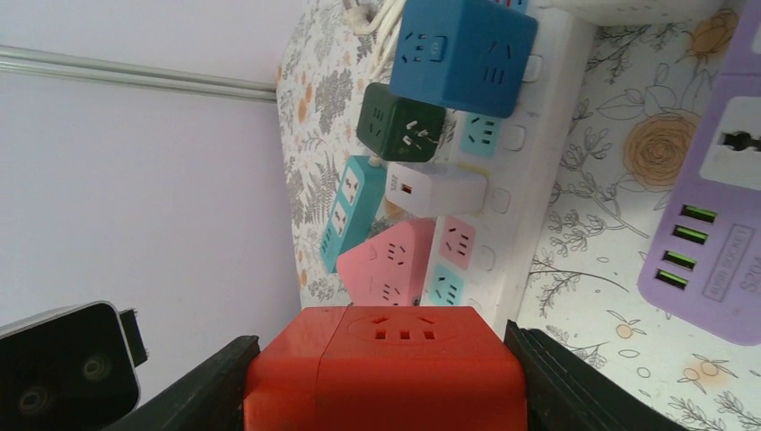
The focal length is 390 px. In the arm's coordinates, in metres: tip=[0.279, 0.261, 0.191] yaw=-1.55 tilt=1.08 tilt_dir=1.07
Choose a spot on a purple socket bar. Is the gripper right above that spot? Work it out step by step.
Purple socket bar: pixel (717, 301)
Spot straight below the gripper: (389, 355)
Gap right in the picture: about 0.013 m
Gap up in the picture: about -0.001 m
Picture right, in the arm's axes = (cos(yaw), sin(yaw)) = (cos(-1.55), sin(-1.55)) = (0.021, -1.000)
Picture up, in the arm's axes = (-sin(yaw), cos(yaw)) = (1.000, 0.021)
Move = gap right * picture right + gap up * picture up = 0.013 * (0.021, -1.000) + (-0.001) * (1.000, 0.021) = (-0.001, -0.013) m
Target = tip + move = (0.279, 0.261) + (-0.001, -0.013) = (0.278, 0.248) m
Length of the move = sqrt((-0.001)^2 + (-0.013)^2) = 0.013 m
Lined up (within 0.02 m)? 0.013 < 0.02, so yes
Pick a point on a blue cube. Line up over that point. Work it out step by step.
Blue cube: pixel (466, 38)
Spot straight below the gripper: (389, 355)
Gap right in the picture: about -0.071 m, after correcting for the viewing angle (in raw pixels, the point is right of the landing spot)
Gap up in the picture: about 0.132 m
Picture right, in the arm's axes = (cos(yaw), sin(yaw)) = (cos(-1.55), sin(-1.55)) = (0.021, -1.000)
Picture up, in the arm's axes = (-sin(yaw), cos(yaw)) = (1.000, 0.021)
Move = gap right * picture right + gap up * picture up = -0.071 * (0.021, -1.000) + 0.132 * (1.000, 0.021) = (0.131, 0.074) m
Target = tip + move = (0.279, 0.261) + (0.131, 0.074) = (0.410, 0.335) m
Length of the move = sqrt(0.131^2 + 0.074^2) = 0.150 m
Lined up already (within 0.02 m)? 0.150 >= 0.02, so no
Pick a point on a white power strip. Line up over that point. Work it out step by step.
White power strip: pixel (487, 287)
Spot straight below the gripper: (389, 355)
Gap right in the picture: about -0.116 m, after correcting for the viewing angle (in raw pixels, the point is right of the landing spot)
Gap up in the picture: about -0.013 m, after correcting for the viewing angle (in raw pixels, the point is above the landing spot)
Picture right, in the arm's axes = (cos(yaw), sin(yaw)) = (cos(-1.55), sin(-1.55)) = (0.021, -1.000)
Picture up, in the arm's axes = (-sin(yaw), cos(yaw)) = (1.000, 0.021)
Move = gap right * picture right + gap up * picture up = -0.116 * (0.021, -1.000) + (-0.013) * (1.000, 0.021) = (-0.015, 0.116) m
Target = tip + move = (0.279, 0.261) + (-0.015, 0.116) = (0.264, 0.377) m
Length of the move = sqrt((-0.015)^2 + 0.116^2) = 0.117 m
Lined up already (within 0.02 m)? 0.117 >= 0.02, so no
